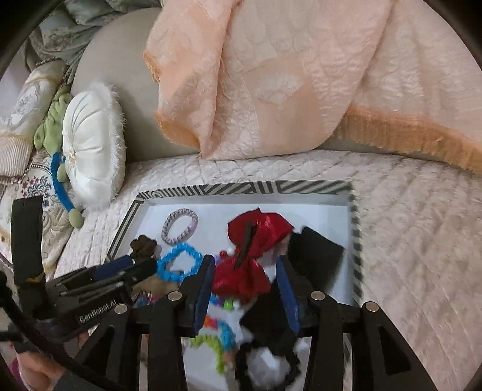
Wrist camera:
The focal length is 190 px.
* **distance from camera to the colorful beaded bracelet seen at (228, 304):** 16.5 centimeters
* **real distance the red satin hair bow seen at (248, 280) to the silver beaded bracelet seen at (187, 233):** 12.5 centimeters
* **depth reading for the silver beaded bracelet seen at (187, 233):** 24.0 centimeters
